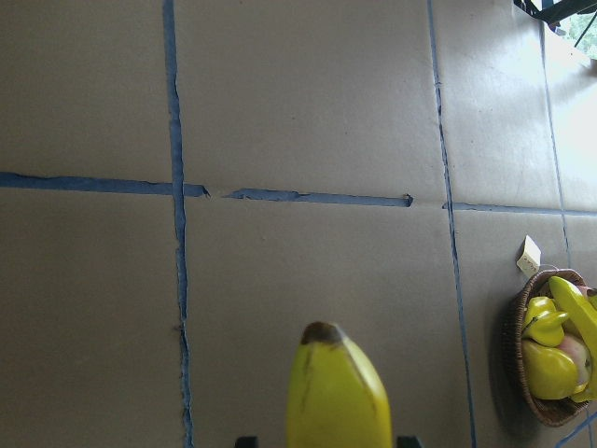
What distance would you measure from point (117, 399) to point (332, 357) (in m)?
0.23

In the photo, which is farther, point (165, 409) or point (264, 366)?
point (264, 366)

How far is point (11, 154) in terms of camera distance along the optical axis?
281 millimetres

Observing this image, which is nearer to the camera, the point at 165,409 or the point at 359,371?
the point at 359,371

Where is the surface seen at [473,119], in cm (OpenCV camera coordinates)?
(26.9, -16.5, 66.8)

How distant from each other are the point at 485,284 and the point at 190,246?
1.514ft

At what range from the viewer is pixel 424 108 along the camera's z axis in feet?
1.93

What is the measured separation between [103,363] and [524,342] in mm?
545

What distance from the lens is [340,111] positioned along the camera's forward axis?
1.582ft

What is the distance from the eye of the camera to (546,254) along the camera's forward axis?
0.78 meters

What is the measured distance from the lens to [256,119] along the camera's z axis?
408mm

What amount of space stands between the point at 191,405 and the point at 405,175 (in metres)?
0.36

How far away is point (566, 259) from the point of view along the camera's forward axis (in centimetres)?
83.0

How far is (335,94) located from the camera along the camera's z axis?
481 mm

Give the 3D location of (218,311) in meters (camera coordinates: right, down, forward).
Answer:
(-0.067, 0.071, 0.361)

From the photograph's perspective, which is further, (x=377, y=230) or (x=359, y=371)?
(x=377, y=230)

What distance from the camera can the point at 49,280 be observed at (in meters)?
0.29

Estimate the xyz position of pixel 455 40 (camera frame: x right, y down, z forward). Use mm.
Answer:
(239, -284, 662)

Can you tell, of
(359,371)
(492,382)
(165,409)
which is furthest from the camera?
(492,382)

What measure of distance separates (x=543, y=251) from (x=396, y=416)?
46.5cm

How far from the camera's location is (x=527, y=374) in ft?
1.96

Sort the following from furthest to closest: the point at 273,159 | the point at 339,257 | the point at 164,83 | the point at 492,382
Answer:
the point at 492,382, the point at 339,257, the point at 273,159, the point at 164,83

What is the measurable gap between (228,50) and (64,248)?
22.4 cm
